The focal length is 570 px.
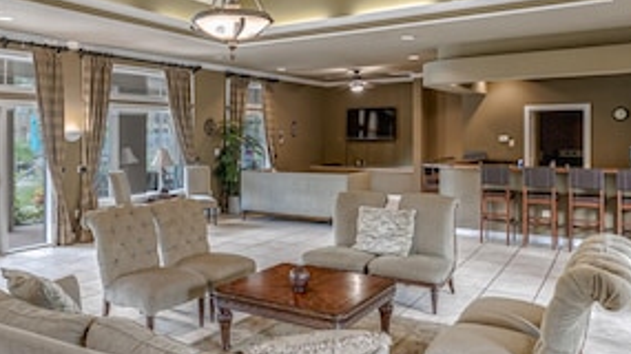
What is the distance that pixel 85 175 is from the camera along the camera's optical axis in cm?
717

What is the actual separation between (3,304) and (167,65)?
6646mm

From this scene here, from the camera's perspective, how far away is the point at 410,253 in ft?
16.1

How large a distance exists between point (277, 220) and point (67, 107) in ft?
13.0

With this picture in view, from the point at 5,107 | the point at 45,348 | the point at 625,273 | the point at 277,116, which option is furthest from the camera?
the point at 277,116

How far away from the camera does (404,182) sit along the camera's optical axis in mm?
9500

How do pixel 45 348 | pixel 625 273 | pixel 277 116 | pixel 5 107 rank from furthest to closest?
pixel 277 116
pixel 5 107
pixel 625 273
pixel 45 348

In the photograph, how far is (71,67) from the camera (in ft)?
22.8

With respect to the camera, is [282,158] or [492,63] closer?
[492,63]

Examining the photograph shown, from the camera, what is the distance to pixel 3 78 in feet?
20.8

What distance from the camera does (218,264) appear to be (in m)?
4.43

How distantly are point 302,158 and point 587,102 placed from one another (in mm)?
5461

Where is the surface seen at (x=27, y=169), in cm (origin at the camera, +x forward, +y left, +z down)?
(689, 370, -10)

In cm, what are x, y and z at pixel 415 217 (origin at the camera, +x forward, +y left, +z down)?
(492, -79, 33)

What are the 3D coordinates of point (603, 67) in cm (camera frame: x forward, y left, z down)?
(756, -349, -138)

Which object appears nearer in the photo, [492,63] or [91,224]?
[91,224]

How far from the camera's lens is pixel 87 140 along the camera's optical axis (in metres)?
7.16

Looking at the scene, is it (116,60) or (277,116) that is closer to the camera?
(116,60)

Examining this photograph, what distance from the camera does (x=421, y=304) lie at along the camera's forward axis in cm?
498

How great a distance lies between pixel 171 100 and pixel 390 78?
17.5ft

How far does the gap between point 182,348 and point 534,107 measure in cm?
1002

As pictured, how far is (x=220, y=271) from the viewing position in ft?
14.2

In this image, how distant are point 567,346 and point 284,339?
4.16 feet
